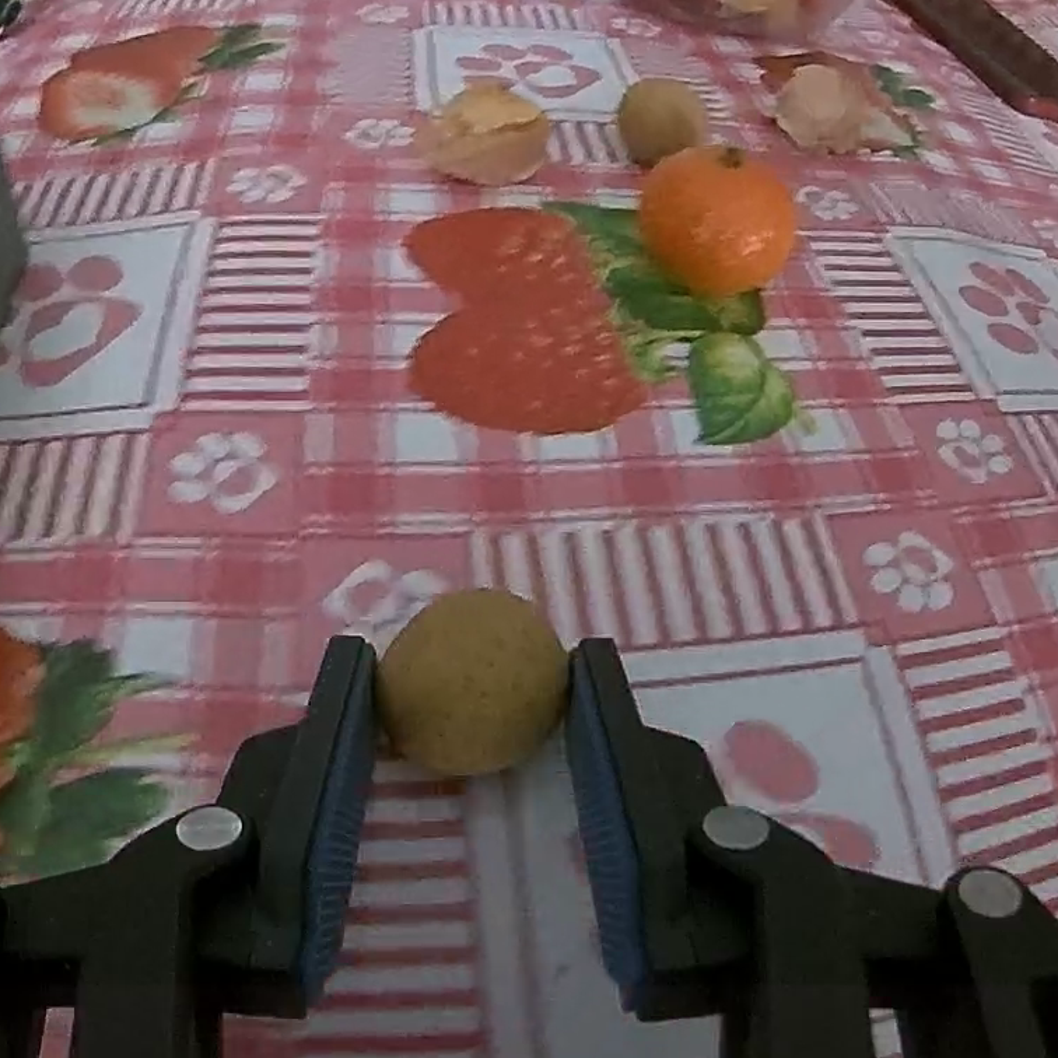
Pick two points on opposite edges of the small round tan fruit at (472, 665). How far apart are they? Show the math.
True span ≈ 2.5 cm
Edges: (472, 588), (472, 777)
Span in pixels = 777 - 588 = 189 px
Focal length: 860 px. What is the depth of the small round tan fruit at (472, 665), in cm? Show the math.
Depth = focal length * true span / span in pixels = 860 * 2.5 / 189 = 11.4 cm
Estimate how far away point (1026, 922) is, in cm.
5.5
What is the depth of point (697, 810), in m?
0.079
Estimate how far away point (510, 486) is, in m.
0.154
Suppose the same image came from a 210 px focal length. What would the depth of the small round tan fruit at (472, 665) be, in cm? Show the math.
Depth = focal length * true span / span in pixels = 210 * 2.5 / 189 = 2.8 cm
